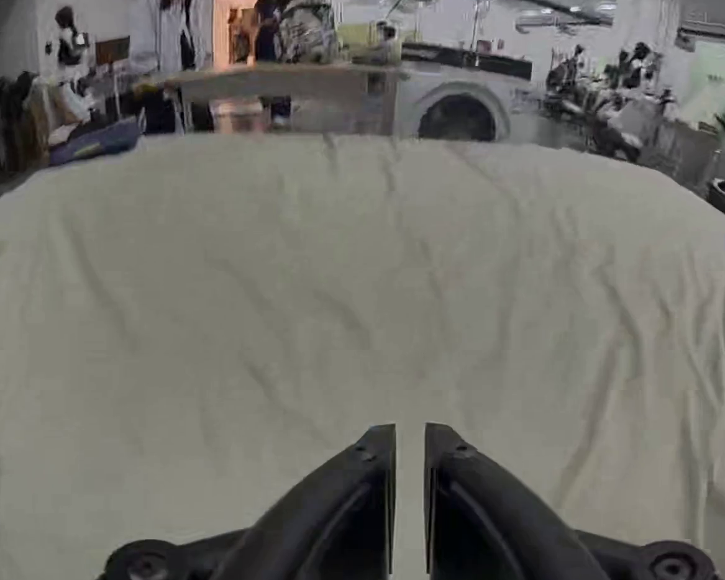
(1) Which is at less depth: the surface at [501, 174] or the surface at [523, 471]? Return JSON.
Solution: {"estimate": "surface at [523, 471]"}
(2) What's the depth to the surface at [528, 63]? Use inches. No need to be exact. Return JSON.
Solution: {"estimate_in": 46}
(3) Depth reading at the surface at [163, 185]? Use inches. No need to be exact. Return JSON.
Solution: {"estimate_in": 21}
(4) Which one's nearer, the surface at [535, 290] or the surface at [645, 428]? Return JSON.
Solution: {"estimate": "surface at [645, 428]"}
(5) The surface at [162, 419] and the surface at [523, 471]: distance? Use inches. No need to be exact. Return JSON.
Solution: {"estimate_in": 10}
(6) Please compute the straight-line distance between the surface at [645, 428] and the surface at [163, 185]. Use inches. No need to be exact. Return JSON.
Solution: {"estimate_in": 28}
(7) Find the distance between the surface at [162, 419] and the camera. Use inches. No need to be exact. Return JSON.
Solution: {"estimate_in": 9}
